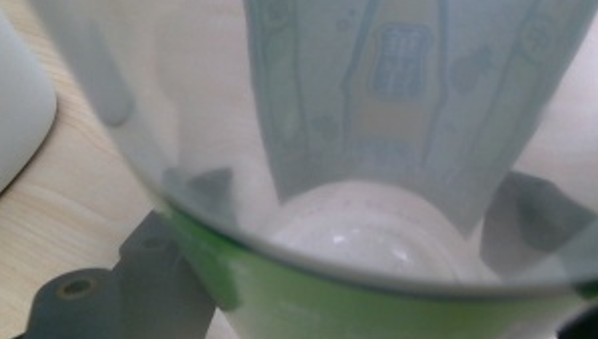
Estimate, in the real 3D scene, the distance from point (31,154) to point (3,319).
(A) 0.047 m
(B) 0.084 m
B
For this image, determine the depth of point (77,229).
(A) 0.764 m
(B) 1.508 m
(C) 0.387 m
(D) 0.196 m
D
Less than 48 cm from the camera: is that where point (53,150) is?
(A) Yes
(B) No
A
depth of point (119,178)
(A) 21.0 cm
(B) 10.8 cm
A
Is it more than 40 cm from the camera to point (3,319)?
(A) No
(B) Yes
A
